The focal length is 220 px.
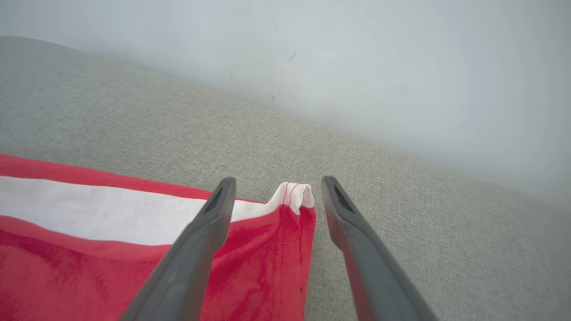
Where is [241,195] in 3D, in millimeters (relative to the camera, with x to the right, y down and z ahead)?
(-36, 15, 181)

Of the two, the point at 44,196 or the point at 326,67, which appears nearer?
the point at 44,196

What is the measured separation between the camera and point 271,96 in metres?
0.433

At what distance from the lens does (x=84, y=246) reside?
0.460ft

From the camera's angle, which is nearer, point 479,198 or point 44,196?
point 44,196

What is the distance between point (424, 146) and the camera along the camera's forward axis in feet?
1.306

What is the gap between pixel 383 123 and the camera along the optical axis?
392mm

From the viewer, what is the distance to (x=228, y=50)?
15.40 inches

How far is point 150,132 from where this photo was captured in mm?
214

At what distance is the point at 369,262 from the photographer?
67mm

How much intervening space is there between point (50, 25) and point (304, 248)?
779mm

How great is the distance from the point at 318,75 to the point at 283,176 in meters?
0.250

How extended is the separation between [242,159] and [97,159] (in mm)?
126

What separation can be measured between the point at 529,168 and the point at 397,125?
0.235m

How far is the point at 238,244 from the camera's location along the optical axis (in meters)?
0.143

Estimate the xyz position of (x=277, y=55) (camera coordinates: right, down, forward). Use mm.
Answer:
(-13, -207, 367)
